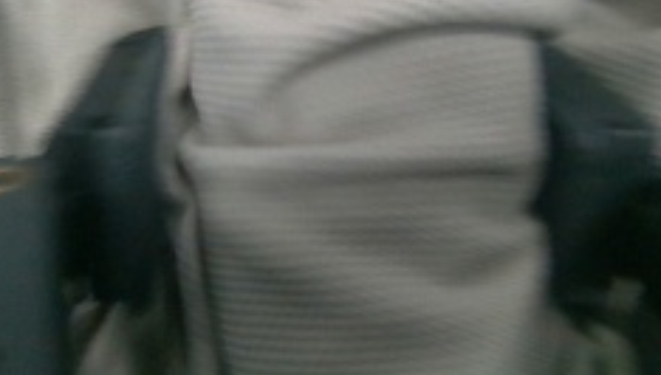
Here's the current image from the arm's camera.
Find the depth of the cloth at [368, 221].
[A] 15.6 cm
[B] 7.9 cm
[C] 5.6 cm
[D] 11.1 cm
Answer: [B]
What's the depth to pixel [334, 362]?
[A] 4.6 cm
[B] 8.0 cm
[C] 13.8 cm
Answer: [B]
Is pixel [216, 187] less than 3 cm away from where the picture was taken?
[A] No
[B] Yes
Answer: [A]
Depth estimate for pixel [371, 66], please.
[A] 3.4 cm
[B] 12.2 cm
[C] 5.2 cm
[D] 8.0 cm
Answer: [D]
Based on this photo, what's the distance between pixel [535, 190] and the cloth at [368, 221]?
[A] 0.3 cm
[B] 1.2 cm
[C] 0.6 cm
[D] 2.2 cm
Answer: [D]
